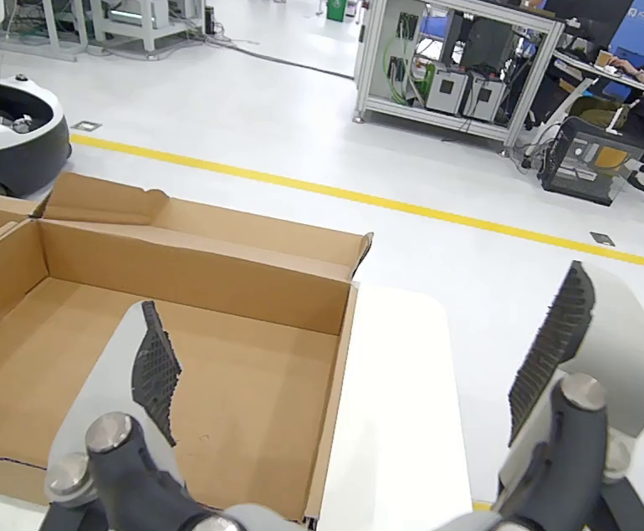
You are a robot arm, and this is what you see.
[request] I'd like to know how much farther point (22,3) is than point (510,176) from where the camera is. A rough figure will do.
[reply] Approx. 1.1 m.
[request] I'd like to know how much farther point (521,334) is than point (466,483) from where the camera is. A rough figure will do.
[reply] Approx. 1.2 m.
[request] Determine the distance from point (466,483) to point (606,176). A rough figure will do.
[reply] Approx. 2.9 m.
